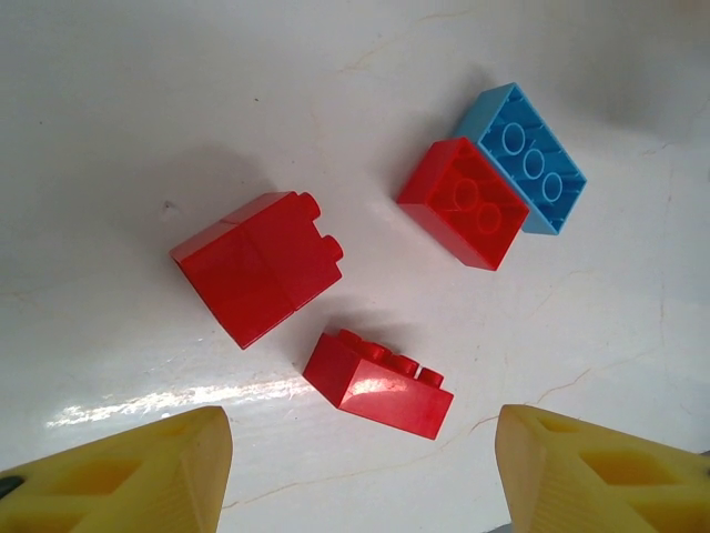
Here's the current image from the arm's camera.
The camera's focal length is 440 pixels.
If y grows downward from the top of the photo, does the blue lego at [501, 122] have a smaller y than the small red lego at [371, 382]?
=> yes
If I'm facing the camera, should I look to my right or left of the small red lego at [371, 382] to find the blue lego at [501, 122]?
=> left
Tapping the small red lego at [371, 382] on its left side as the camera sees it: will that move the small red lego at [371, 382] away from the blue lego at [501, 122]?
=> no
